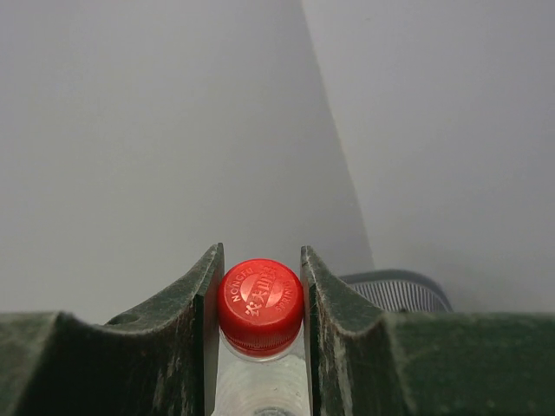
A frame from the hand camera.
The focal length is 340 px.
**Question:** pixel (x=226, y=100) vs pixel (x=316, y=98), which is further away
**Answer:** pixel (x=316, y=98)

**Question:** Compare the depth of pixel (x=172, y=273) and pixel (x=46, y=76). Which is farther?
**Answer:** pixel (x=172, y=273)

**Question:** Which is at less depth: pixel (x=499, y=105) or pixel (x=155, y=130)?
**Answer:** pixel (x=499, y=105)

**Question:** So how far away from us is pixel (x=216, y=62) in this picture (centimetres)? Roughly is fine.
**Answer:** 44

**Question:** Measure how far pixel (x=172, y=273) and pixel (x=46, y=76) are from each other. Answer in centimetres. Roughly is fine.
**Answer:** 28

